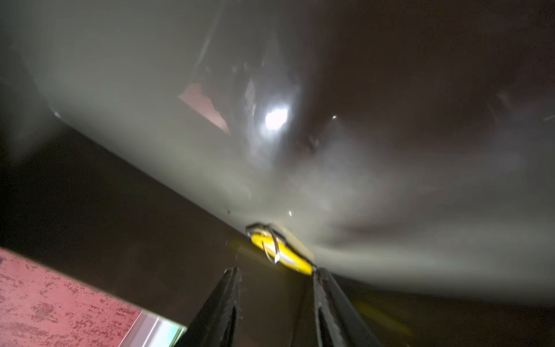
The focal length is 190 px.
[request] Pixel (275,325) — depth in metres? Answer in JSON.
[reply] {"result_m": 0.124}
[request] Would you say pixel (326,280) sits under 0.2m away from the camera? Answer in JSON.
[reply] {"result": true}
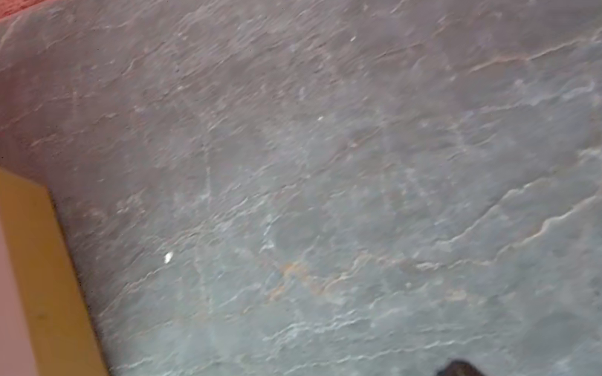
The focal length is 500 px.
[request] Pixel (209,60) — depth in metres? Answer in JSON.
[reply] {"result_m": 0.414}
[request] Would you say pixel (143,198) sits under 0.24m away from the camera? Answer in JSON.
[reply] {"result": false}
